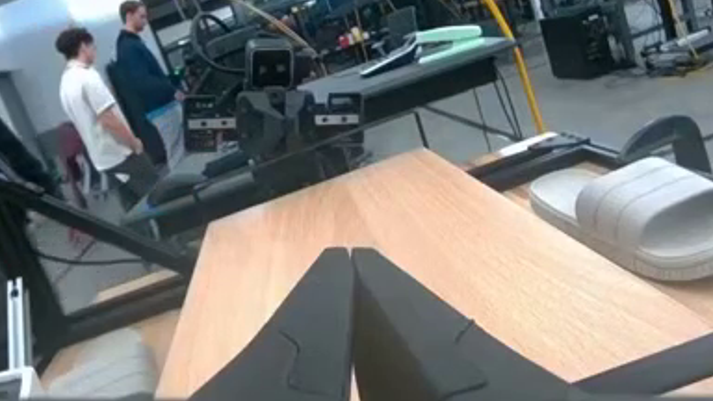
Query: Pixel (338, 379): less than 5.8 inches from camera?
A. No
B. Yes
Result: B
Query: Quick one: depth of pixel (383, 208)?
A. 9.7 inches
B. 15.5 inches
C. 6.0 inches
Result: B
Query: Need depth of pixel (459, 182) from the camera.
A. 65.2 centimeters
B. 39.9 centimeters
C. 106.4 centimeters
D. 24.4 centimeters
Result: B
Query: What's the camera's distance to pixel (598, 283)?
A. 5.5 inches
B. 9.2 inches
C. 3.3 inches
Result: B
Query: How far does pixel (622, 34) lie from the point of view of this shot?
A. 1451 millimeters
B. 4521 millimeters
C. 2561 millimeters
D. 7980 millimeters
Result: B
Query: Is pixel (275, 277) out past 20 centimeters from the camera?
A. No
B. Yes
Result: B
